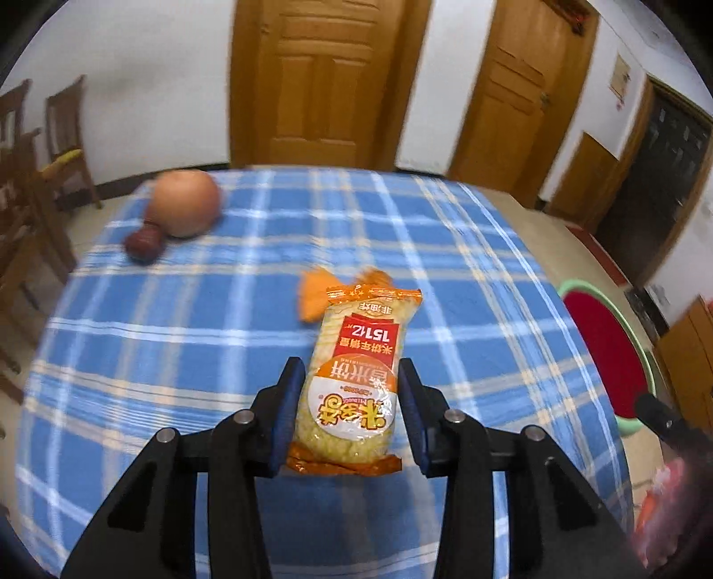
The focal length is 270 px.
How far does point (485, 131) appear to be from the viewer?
1559 millimetres

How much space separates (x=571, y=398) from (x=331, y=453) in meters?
0.220

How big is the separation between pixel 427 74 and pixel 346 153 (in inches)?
29.26

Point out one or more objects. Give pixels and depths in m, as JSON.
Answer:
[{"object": "large round orange-brown fruit", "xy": [187, 203], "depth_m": 0.201}, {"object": "blue plaid cloth", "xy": [178, 348], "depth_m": 0.158}, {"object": "smaller dark red fruit", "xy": [143, 243], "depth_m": 0.189}]

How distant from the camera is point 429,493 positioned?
12.2 centimetres

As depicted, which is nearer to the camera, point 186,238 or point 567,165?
point 186,238

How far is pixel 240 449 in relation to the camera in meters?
0.061

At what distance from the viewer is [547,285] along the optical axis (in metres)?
0.266

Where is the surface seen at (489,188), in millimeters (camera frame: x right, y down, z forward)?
(1132, -883, 1958)

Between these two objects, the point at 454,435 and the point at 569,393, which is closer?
the point at 454,435

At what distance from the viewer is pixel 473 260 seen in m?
0.269

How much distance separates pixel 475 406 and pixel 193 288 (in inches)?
9.04

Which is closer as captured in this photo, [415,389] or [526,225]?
[415,389]

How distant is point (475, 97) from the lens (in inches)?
47.27

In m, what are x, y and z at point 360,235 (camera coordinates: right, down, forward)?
(0.007, -0.058, 0.266)

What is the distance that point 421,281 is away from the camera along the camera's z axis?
0.773 ft

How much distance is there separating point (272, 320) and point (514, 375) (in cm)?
18.9

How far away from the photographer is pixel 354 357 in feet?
0.349
